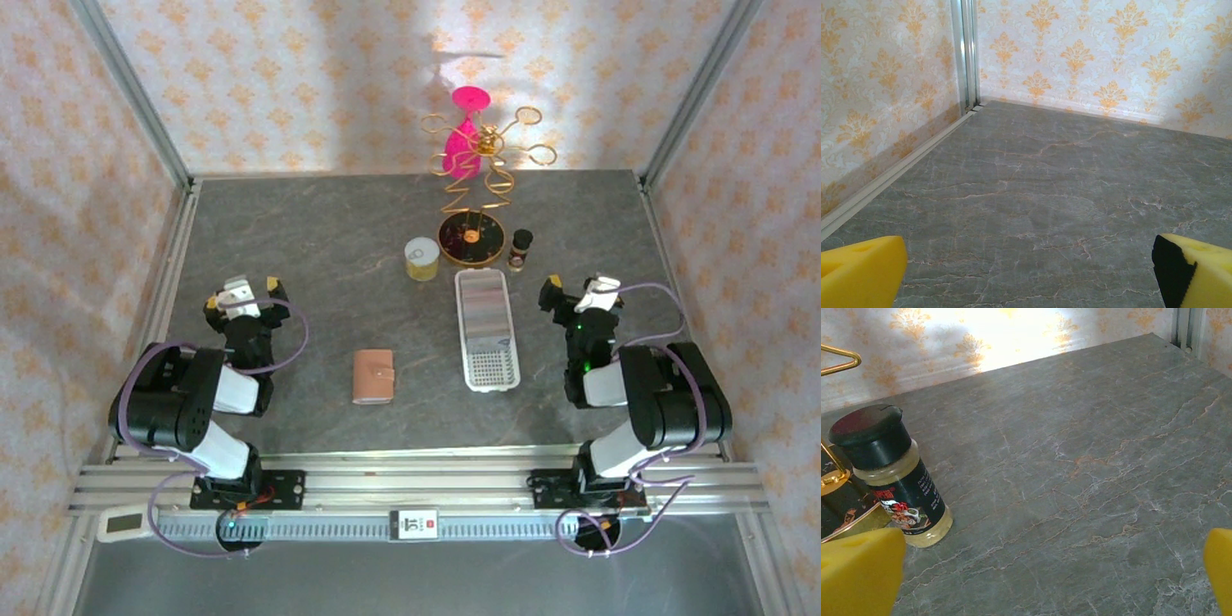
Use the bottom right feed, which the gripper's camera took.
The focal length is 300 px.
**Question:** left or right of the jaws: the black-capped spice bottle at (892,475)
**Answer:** Left

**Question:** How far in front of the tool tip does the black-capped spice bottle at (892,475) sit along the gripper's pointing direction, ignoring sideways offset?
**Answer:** About 8.5 cm

